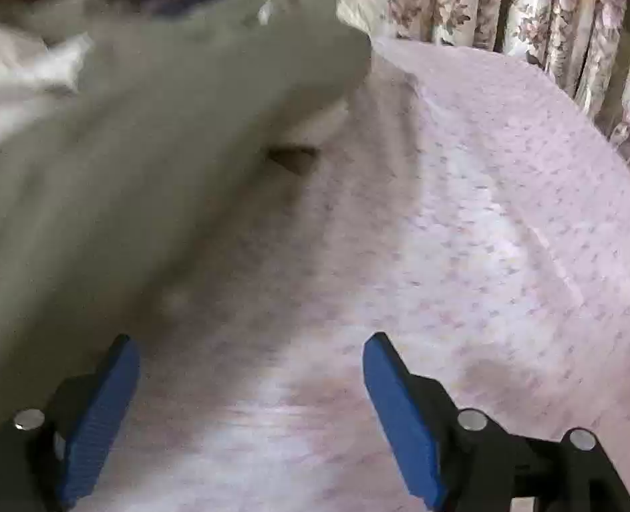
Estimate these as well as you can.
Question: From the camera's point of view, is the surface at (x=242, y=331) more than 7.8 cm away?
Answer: yes

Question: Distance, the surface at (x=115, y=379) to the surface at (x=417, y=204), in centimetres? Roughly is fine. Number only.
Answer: 20

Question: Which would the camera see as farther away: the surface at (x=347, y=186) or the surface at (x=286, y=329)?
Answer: surface at (x=347, y=186)

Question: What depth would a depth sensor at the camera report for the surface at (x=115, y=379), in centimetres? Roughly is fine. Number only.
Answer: 9

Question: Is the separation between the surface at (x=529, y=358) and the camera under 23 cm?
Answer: yes

